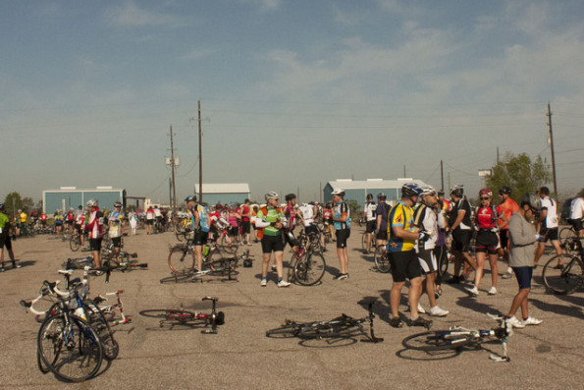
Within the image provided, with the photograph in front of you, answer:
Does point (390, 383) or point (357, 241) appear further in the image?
point (357, 241)

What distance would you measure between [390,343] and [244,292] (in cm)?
519

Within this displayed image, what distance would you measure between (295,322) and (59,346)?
2911 mm

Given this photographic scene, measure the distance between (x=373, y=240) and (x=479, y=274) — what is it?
9204 millimetres

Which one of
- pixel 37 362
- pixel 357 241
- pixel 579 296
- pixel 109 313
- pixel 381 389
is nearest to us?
pixel 381 389

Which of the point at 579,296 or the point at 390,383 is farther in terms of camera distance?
the point at 579,296

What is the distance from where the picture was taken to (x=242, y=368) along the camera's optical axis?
635cm

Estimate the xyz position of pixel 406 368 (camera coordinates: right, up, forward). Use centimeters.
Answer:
(118, -178, 619)

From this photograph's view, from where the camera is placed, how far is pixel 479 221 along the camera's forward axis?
34.6ft

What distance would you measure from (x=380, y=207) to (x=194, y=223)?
4682 millimetres

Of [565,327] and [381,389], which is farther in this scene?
[565,327]

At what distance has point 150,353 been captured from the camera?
7.08 metres

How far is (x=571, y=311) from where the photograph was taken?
8.92 metres

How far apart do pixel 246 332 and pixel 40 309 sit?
4423mm

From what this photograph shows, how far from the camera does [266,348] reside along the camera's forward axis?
7.21 m

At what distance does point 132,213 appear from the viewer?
37865mm

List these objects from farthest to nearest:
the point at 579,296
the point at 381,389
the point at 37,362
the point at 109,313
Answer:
the point at 579,296, the point at 109,313, the point at 37,362, the point at 381,389

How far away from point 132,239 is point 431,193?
2593 centimetres

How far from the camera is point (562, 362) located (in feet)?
20.5

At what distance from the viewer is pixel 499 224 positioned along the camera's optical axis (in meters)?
10.8

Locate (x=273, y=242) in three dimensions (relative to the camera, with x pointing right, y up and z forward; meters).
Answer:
(-0.39, -1.00, 12.78)

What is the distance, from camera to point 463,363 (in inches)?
247

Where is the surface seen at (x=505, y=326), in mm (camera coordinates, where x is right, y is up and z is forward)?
(2297, -1405, 6417)
